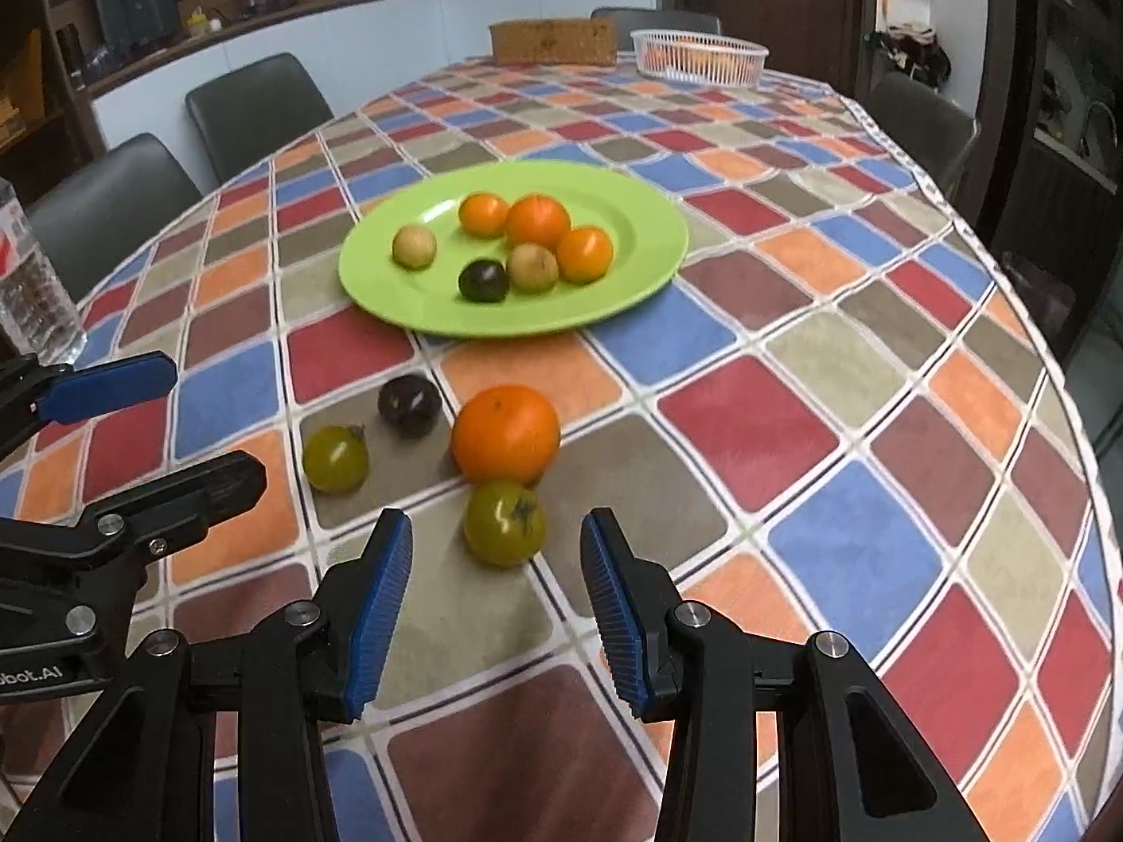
Query: Which one is deeper in the image, the wicker box near column 588, row 43 or the green plate?
Result: That's the wicker box.
Query: What's the camera depth reading for the large orange near column 539, row 219?
Result: Depth: 270 mm.
Query: what is distance of the tan fruit near column 530, row 265 to the camera
Result: 248 mm.
Query: Find the distance between the large orange near column 539, row 219 and the tan fruit near column 530, row 265.
Result: It comes to 41 mm.
Query: teleop here, will the tan fruit near column 530, row 265 fit between the pads at 15 mm open?
Result: No
